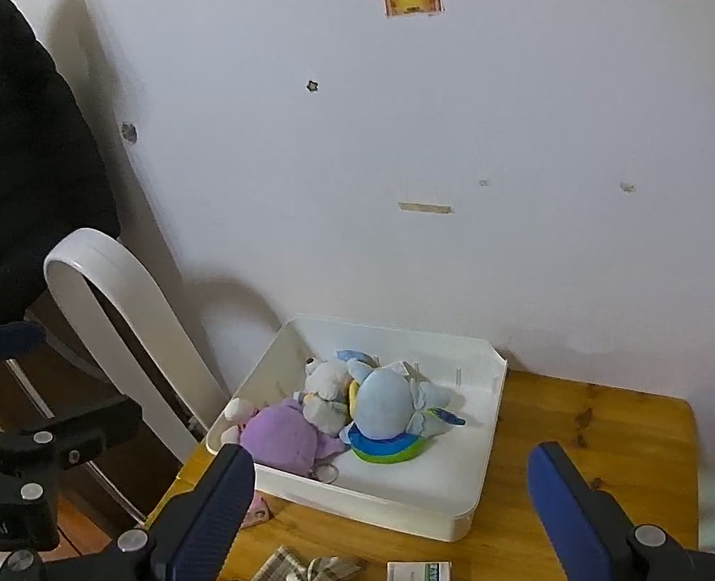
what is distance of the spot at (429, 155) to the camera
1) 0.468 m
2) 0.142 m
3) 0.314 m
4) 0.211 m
1

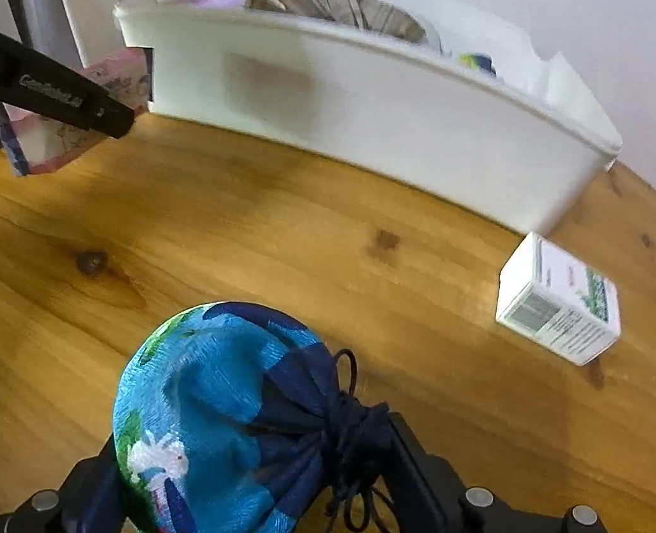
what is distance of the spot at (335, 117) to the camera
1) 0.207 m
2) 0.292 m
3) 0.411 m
1

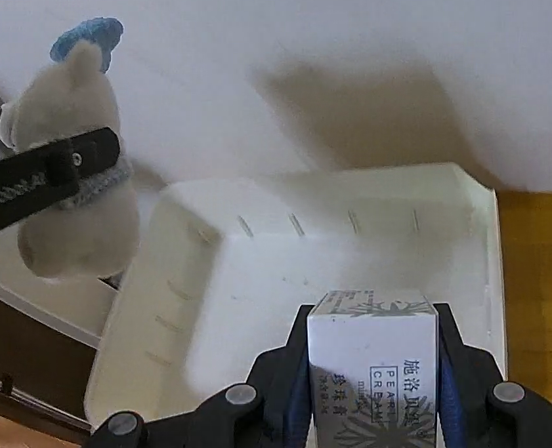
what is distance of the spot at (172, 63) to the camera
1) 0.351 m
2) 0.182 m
1

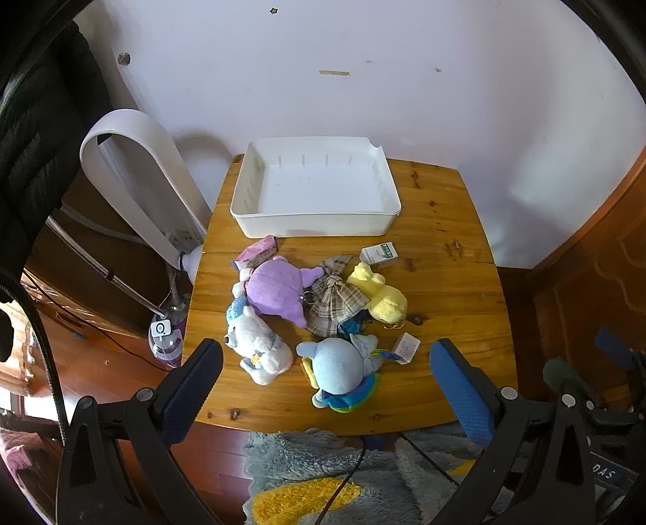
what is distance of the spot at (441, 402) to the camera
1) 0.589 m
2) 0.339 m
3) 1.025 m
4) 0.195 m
2

